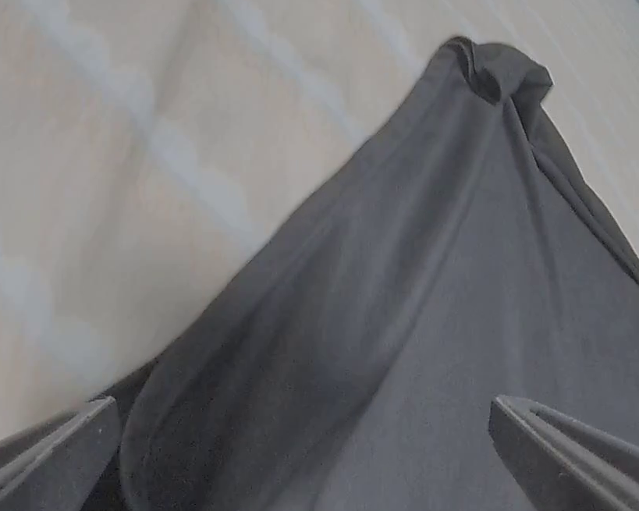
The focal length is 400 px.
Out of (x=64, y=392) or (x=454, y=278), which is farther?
(x=454, y=278)

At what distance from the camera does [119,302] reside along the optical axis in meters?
0.129

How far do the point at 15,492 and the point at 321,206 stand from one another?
0.146 meters

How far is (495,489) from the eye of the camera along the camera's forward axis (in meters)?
0.197

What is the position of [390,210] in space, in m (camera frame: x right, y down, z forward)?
(0.034, -0.022, 0.194)

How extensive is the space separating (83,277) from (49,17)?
105 millimetres

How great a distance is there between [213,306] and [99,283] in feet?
0.135

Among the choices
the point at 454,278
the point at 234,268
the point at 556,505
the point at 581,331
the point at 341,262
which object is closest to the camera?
the point at 556,505

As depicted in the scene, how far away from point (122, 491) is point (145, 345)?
5.1 cm

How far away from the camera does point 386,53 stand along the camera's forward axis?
21.2cm

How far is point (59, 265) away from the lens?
12.0 cm

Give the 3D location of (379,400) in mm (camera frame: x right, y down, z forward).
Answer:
(26, 64, 173)

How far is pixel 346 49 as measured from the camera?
198mm

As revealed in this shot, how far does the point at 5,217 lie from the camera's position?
11.2cm

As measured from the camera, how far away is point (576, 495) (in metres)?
0.060

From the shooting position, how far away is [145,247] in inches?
5.34

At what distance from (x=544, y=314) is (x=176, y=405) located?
223mm

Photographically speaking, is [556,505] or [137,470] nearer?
[556,505]

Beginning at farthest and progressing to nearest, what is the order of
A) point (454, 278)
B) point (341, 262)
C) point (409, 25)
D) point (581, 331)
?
1. point (581, 331)
2. point (409, 25)
3. point (454, 278)
4. point (341, 262)

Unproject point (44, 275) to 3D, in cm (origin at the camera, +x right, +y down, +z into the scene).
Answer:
(-9.0, 0.9, 11.7)

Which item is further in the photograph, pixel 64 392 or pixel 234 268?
pixel 234 268

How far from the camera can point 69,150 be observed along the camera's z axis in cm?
12.5

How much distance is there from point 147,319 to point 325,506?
0.103 meters
